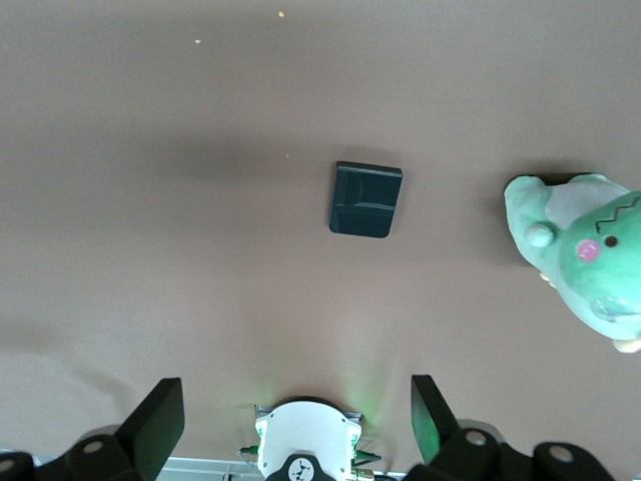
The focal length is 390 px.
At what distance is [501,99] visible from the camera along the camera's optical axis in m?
0.375

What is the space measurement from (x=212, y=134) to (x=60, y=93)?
0.521 feet

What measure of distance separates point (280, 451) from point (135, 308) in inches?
12.38

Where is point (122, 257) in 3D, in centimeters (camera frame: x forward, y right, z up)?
(51.0, -26.5, -2.0)

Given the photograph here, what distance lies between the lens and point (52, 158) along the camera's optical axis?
436mm

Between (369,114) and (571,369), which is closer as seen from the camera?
(369,114)

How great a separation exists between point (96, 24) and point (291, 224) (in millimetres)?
275

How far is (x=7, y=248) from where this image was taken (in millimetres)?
513

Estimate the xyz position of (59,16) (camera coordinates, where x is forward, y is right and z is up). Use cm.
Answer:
(35.6, -24.3, 20.9)

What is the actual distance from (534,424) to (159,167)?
72.0 cm

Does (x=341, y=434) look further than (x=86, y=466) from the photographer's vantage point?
Yes

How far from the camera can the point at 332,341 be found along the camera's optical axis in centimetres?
57.8

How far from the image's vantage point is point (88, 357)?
0.633 m

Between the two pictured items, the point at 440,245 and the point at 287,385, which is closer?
the point at 440,245

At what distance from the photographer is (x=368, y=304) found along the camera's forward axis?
53.3cm

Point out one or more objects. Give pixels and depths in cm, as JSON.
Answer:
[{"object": "phone", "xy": [367, 199], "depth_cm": 43.3}]

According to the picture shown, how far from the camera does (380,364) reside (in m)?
0.601

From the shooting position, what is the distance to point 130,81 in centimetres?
38.5
